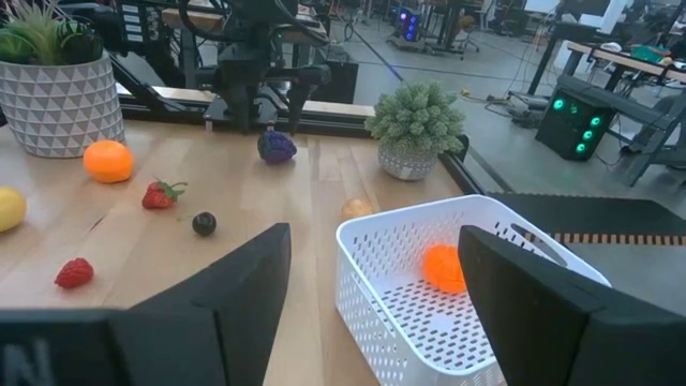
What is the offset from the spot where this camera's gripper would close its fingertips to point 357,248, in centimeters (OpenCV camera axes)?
(0.4, 3.4, 20.9)

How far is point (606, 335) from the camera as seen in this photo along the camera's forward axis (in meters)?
0.055

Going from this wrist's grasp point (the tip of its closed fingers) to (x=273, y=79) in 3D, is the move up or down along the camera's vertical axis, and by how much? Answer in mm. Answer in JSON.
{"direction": "up", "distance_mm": 171}

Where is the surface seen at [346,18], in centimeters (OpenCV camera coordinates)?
(7.4, -252.9, 509.2)

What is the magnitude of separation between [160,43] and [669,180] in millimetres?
3874

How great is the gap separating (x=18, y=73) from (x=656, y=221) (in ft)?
10.040

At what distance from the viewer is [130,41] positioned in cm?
179.0

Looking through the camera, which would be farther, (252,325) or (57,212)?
(57,212)

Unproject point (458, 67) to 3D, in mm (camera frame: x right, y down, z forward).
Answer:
(1540, -1638, 4582)

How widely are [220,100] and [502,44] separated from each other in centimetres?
535.9

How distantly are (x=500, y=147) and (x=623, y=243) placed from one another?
1.244 m

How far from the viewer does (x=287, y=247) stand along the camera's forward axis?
0.325 feet

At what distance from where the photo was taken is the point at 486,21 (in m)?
4.874

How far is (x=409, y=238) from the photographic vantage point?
35.2 centimetres

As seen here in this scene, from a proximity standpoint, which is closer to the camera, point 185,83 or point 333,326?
point 333,326

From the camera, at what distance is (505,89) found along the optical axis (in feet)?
13.577

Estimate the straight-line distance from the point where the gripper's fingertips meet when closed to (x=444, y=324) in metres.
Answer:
0.257

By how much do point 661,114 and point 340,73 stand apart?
239.3 cm

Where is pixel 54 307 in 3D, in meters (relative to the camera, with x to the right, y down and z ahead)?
(-0.241, 0.097, 0.289)

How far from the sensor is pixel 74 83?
0.441 meters

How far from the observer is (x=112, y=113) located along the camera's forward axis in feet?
1.645

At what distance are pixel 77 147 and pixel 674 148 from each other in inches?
147.39

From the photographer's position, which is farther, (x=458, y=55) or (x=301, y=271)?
(x=458, y=55)

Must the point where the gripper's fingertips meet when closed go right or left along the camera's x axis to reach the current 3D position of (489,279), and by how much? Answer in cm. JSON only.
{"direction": "right", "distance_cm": 2.7}

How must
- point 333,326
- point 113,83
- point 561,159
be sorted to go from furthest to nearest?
point 561,159 → point 113,83 → point 333,326

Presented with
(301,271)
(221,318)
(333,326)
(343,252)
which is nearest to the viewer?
(221,318)

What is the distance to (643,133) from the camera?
2.864 meters
